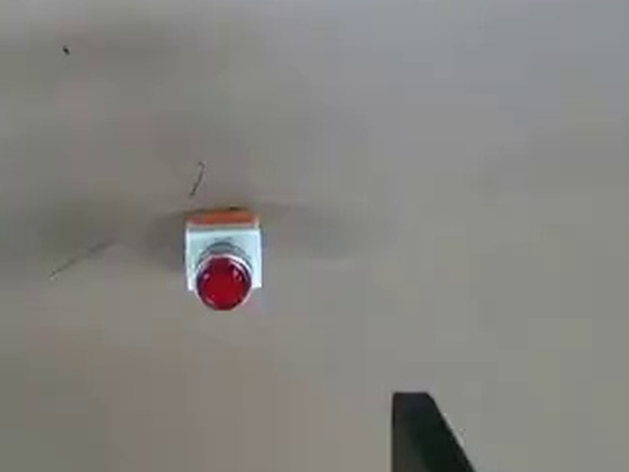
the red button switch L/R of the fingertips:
Right
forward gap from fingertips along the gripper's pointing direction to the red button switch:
0.182 m
